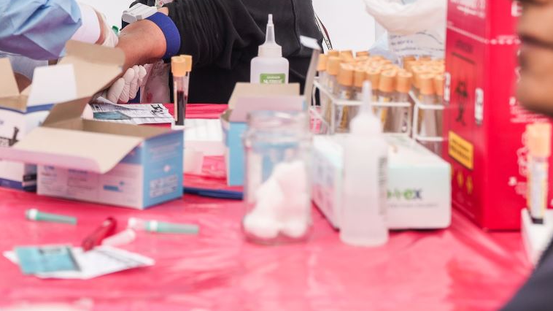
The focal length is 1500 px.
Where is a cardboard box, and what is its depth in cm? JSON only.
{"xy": [497, 101], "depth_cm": 145.4}
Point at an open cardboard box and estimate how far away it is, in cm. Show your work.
Pixel: (98, 144)
Opposite edges: (31, 104), (182, 193)
Size in the image = √((182 - 31)² + (193 - 104)²) = 175 px
True size ≈ 18.2 cm
Distance = focal length × true size / size in the image = 1500 × 18.2 / 175 = 156.0 cm
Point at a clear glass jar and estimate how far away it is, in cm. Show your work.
Pixel: (277, 178)
Opposite edges: (276, 242), (279, 113)
Size in the image = √((279 - 276)² + (242 - 113)²) = 129 px
True size ≈ 12.2 cm
Distance = focal length × true size / size in the image = 1500 × 12.2 / 129 = 141.9 cm
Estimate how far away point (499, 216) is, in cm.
146.2
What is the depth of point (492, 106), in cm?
145.7
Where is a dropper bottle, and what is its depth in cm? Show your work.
Pixel: (364, 179)
Opposite edges: (362, 246), (368, 85)
Size in the image = √((368 - 362)² + (246 - 85)²) = 161 px
True size ≈ 15.1 cm
Distance = focal length × true size / size in the image = 1500 × 15.1 / 161 = 140.7 cm
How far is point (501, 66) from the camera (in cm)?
145.2
